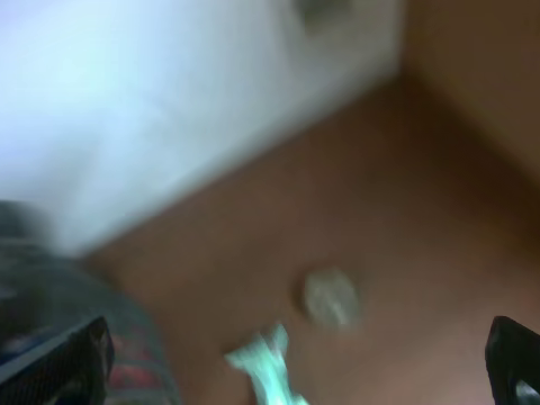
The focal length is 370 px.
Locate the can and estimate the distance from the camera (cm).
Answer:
(331, 295), 49.9 cm

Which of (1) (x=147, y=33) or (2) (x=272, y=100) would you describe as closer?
(1) (x=147, y=33)

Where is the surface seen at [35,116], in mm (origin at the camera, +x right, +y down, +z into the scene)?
(-266, -99, 438)

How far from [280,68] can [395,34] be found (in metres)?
0.233

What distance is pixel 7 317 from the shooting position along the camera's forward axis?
19.23 inches

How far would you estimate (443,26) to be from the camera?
0.544 m

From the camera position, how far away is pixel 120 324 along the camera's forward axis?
45.4cm

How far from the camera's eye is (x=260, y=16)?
0.474 metres

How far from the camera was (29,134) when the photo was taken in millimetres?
451

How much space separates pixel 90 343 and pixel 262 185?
0.550m

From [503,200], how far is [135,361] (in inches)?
21.93

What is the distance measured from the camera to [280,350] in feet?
1.661

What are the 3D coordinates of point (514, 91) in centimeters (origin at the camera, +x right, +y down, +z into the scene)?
(35.0, -15.9, 48.9)

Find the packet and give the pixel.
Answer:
(266,369)

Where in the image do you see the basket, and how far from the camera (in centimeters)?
(12,280), 46.5 centimeters

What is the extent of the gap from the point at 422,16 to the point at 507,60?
0.546 ft

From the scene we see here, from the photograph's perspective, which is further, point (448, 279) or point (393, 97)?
point (393, 97)

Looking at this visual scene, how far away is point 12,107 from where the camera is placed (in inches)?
16.50

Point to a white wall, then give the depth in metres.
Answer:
[114,101], 0.470 metres

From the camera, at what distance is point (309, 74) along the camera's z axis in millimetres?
600

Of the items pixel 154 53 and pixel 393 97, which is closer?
pixel 154 53
